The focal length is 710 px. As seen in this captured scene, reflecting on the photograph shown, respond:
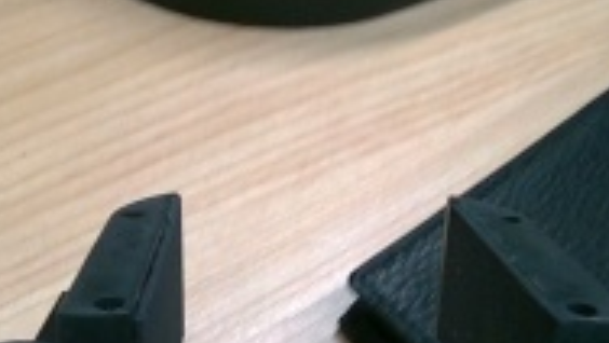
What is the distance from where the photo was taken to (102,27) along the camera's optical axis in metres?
0.215

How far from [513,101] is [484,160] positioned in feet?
0.091

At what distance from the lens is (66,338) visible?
0.071 m

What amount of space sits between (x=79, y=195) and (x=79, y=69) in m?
0.049

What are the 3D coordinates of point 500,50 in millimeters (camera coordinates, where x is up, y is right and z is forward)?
(38, 60, 228)

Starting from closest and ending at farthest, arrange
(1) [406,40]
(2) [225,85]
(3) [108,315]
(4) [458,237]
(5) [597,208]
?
(3) [108,315]
(4) [458,237]
(5) [597,208]
(2) [225,85]
(1) [406,40]

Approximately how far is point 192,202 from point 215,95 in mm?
41

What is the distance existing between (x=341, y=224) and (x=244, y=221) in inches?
0.92

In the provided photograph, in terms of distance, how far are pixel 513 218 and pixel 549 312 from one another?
0.023 meters

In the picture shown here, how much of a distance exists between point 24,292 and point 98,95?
0.220 feet

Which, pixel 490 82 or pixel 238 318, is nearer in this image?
pixel 238 318

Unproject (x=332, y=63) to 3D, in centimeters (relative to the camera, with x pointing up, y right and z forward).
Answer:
(3.2, 0.8, 21.5)

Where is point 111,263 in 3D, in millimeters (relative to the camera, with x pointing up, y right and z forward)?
(-11, -23, 82)

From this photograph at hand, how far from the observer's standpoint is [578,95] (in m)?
0.216

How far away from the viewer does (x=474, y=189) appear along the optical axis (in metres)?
0.171

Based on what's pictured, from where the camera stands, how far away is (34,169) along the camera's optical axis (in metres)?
0.172

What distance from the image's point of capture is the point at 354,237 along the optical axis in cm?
16.8

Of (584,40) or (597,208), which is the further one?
(584,40)

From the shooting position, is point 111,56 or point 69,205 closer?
point 69,205

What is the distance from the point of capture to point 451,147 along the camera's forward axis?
0.638 feet

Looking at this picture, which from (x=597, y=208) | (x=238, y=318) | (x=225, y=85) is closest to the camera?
(x=238, y=318)

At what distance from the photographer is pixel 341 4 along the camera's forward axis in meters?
0.222

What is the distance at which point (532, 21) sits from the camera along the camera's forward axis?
0.792 feet
